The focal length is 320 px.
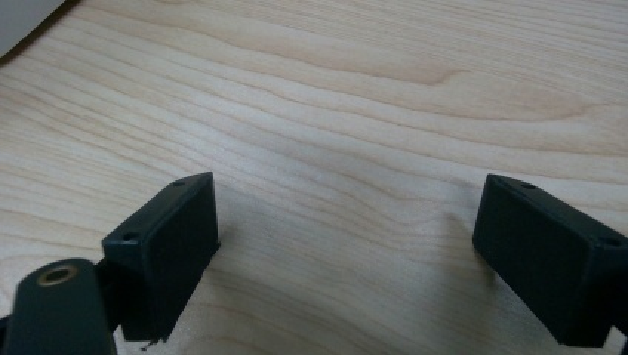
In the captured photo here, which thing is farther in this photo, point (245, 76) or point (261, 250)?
point (245, 76)

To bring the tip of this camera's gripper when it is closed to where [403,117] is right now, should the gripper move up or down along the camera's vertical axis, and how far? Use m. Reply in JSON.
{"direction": "up", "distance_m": 0.029}

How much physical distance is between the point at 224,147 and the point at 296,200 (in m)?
0.035

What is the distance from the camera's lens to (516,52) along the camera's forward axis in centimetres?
13.9

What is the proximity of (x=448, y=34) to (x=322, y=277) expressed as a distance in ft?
0.397

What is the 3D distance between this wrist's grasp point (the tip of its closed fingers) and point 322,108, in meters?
0.036

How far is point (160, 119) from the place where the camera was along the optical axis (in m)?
0.125

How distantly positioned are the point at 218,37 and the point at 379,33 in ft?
0.240

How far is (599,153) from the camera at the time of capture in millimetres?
116

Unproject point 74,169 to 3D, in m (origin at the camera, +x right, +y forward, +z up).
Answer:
(-0.086, 0.115, 0.003)

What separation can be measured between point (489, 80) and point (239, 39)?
0.358 feet

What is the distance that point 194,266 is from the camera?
0.256 feet

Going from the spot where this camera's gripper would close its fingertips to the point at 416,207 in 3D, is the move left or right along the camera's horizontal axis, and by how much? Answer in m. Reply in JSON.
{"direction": "right", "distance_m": 0.025}

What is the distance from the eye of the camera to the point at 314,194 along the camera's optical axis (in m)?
0.109

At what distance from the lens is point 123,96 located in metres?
0.130

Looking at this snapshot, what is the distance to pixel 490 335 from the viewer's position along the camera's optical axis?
0.089 metres

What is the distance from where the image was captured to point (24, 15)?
137 mm

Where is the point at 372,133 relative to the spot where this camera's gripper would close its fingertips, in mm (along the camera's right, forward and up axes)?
(13, 8, 23)

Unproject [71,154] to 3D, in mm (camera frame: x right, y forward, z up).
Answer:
(-89, 118, 8)

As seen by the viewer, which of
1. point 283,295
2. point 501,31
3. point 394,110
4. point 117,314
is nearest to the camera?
point 117,314

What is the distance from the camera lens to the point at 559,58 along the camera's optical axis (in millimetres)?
137

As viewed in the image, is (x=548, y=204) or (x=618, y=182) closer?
(x=548, y=204)

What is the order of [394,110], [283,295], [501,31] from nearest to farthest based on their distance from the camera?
[283,295], [394,110], [501,31]

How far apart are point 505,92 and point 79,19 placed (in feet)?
0.638

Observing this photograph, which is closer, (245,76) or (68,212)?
(68,212)

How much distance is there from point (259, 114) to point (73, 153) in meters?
0.070

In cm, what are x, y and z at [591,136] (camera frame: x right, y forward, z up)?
(10.4, 11.9, 1.5)
